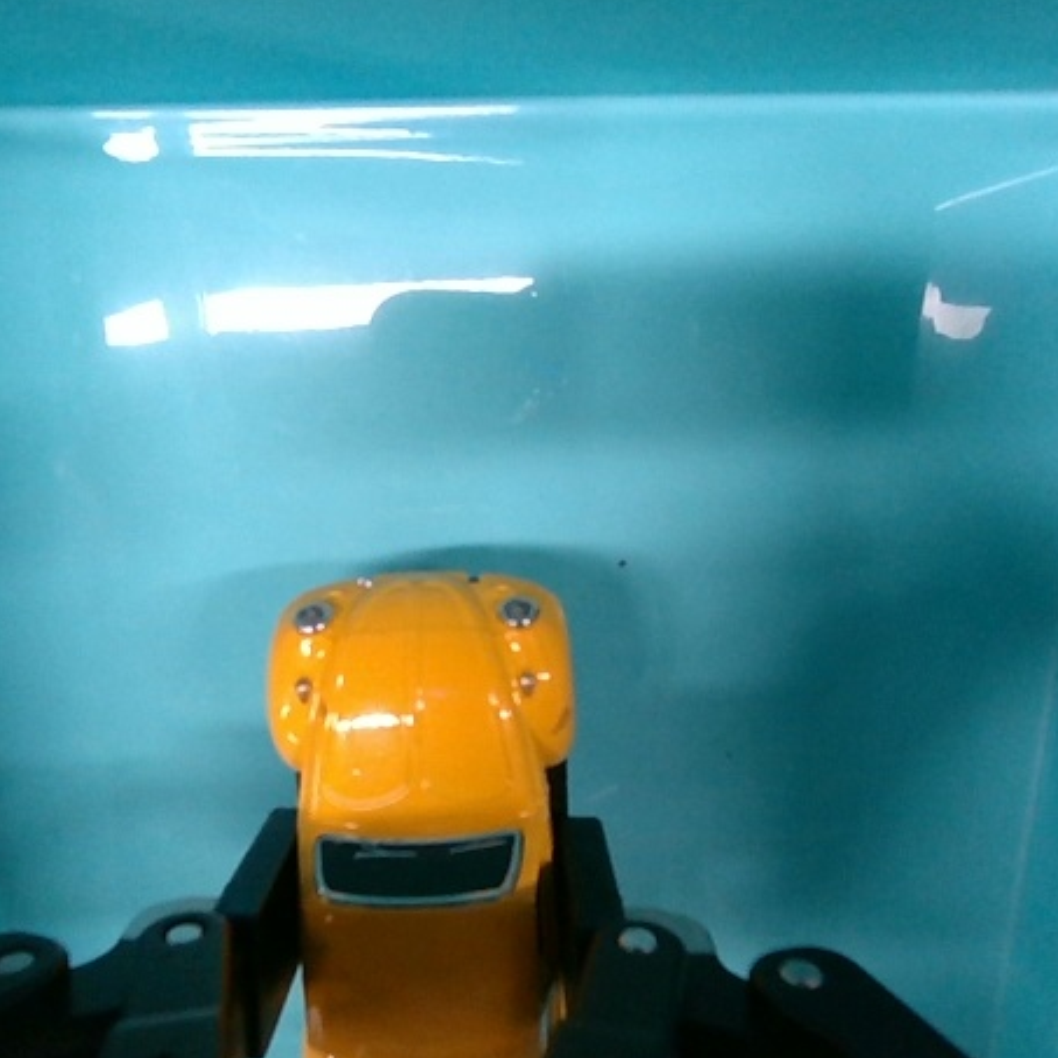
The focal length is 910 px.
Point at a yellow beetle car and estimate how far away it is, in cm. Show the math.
Position in the image: (423, 720)
Edges: (300, 838), (550, 838)
Apparent span = 550 - 300 = 250 px
Physical span ~ 3.5 cm
Distance = focal length * physical span / apparent span = 910 * 3.5 / 250 = 12.7 cm
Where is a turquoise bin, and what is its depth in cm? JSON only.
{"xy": [781, 323], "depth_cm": 16.4}
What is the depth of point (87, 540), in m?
0.181
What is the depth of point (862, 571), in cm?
17.5
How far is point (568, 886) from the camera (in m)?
0.135
